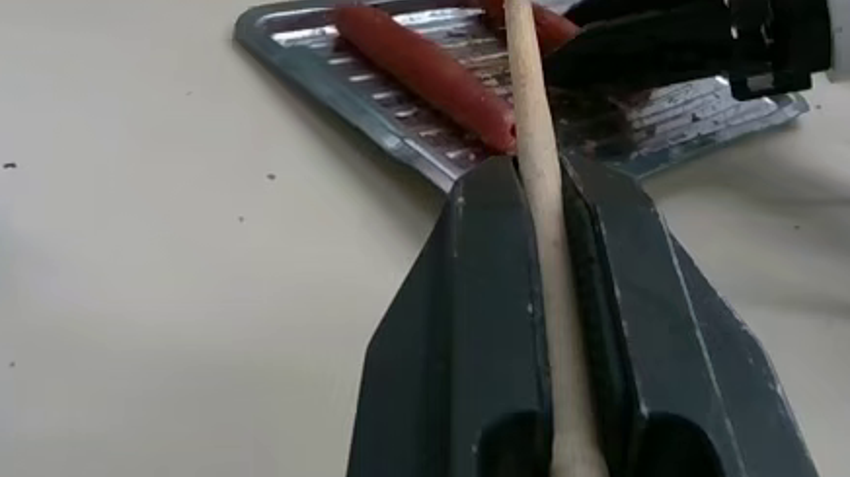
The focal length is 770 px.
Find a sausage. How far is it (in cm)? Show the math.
Position in the image: (392, 45)
Opposite edges: (415, 92), (445, 51)
Apparent size = sqrt((445 - 415)**2 + (92 - 51)**2) = 51 px
Physical size ~ 1.7 cm
Distance from the camera = focal length * physical size / apparent size = 770 * 1.7 / 51 = 25.7 cm
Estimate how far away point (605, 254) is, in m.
0.072
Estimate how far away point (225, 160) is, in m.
0.209
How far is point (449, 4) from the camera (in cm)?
33.2
